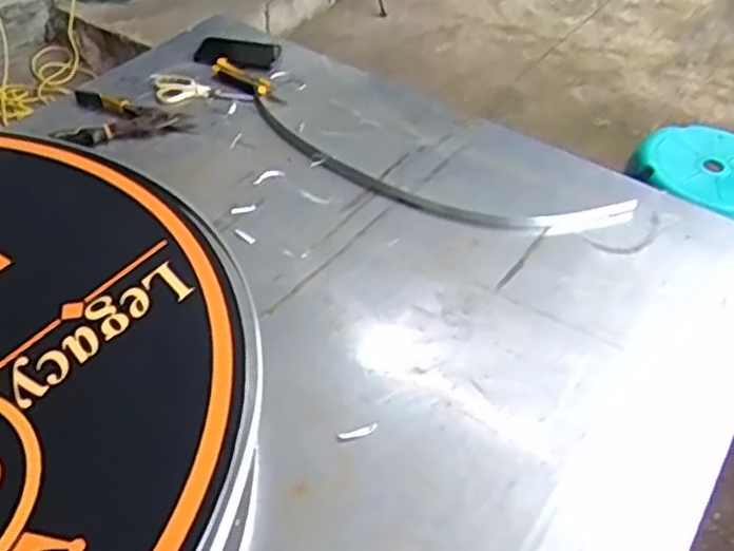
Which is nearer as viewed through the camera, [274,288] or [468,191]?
[274,288]

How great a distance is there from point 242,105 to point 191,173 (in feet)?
0.774

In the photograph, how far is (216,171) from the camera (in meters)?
1.293

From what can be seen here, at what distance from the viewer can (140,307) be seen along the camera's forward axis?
2.666 ft

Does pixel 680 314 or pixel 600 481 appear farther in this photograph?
pixel 680 314

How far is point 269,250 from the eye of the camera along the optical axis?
3.721ft

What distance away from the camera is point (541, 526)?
0.839 meters

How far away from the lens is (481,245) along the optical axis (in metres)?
1.154

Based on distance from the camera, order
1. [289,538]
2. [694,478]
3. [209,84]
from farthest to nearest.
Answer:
[209,84], [694,478], [289,538]

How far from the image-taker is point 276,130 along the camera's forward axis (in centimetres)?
141.1

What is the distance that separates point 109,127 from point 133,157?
0.074m

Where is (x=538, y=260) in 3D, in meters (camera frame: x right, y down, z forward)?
(0.264, -0.024, 1.145)

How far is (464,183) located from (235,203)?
39.8 cm

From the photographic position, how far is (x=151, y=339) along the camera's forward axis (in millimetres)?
784

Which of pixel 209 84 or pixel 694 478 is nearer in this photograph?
pixel 694 478

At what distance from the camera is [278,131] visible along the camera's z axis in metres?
1.410

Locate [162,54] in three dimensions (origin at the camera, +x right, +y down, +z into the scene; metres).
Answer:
(-0.437, -0.473, 1.592)

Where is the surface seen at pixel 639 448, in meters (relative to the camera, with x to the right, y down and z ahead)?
(0.330, 0.209, 0.899)

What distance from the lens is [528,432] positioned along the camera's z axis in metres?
0.915

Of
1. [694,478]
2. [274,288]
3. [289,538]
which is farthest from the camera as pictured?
[274,288]

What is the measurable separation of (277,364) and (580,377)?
1.296 ft

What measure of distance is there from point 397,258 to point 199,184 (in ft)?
1.257

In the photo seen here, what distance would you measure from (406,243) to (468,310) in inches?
6.38
